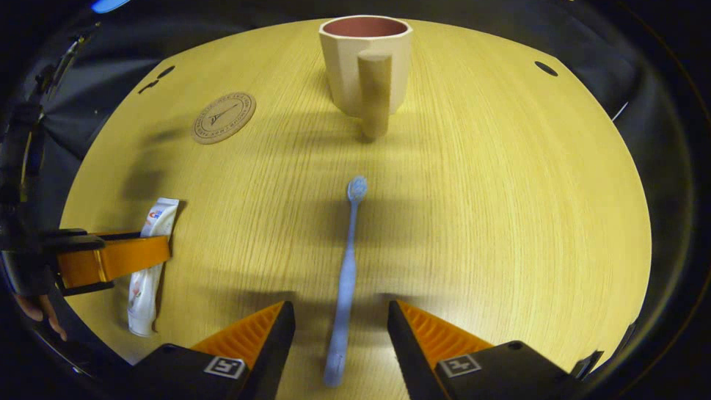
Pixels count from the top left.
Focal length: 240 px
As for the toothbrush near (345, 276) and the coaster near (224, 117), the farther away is the coaster.
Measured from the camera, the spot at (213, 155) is 21.3 centimeters away.
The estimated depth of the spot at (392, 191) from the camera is 18.4 centimeters.
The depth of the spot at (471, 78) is 24.2 centimeters.
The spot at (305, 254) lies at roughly 16.7 centimeters from the camera.
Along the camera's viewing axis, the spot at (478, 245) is 16.1 centimeters out.
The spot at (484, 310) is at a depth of 14.0 centimeters.
